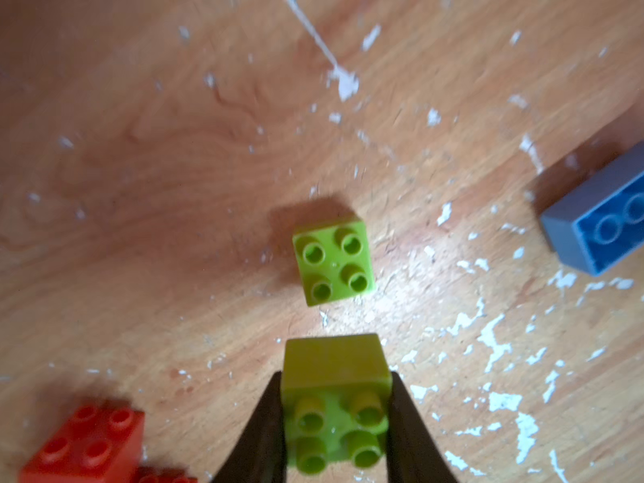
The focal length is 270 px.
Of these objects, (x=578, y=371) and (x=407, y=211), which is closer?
(x=407, y=211)

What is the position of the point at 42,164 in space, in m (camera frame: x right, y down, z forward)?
(-0.116, -0.030, 0.118)

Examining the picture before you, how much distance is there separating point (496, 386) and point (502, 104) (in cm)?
15.1

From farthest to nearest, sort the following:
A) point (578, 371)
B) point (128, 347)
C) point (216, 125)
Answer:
1. point (578, 371)
2. point (128, 347)
3. point (216, 125)

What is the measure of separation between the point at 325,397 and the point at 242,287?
73 millimetres

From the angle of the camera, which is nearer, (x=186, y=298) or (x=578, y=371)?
(x=186, y=298)

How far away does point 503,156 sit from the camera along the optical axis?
130mm

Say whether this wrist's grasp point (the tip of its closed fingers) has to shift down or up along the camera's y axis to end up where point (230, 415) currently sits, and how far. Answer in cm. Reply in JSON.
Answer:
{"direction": "down", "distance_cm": 4.1}

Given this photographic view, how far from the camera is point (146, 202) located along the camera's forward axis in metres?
0.125

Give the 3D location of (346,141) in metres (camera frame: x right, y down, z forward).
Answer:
(0.012, -0.044, 0.124)

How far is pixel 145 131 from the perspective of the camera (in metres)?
0.118

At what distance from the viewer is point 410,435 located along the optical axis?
0.067 metres

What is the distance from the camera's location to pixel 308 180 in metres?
0.127

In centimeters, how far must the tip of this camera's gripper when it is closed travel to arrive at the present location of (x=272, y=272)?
6.0

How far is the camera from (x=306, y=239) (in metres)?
0.115

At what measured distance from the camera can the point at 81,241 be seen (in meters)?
0.127

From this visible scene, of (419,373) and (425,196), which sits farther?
(419,373)

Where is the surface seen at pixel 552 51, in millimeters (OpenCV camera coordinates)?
(110, -85, 120)

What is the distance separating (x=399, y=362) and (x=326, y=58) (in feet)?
0.489

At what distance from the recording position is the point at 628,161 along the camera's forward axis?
12.2 centimetres

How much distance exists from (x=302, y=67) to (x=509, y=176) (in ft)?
0.371

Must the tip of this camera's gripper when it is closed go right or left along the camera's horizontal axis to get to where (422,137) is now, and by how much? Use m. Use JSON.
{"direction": "right", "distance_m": 0.043}

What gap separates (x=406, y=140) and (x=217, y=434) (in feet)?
0.582

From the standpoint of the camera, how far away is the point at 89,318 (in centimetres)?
13.5

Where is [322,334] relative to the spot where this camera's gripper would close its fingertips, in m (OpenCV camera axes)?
(-0.005, -0.002, 0.049)

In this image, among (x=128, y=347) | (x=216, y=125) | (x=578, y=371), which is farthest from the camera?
(x=578, y=371)

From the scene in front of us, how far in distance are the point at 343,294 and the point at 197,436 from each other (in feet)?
0.379
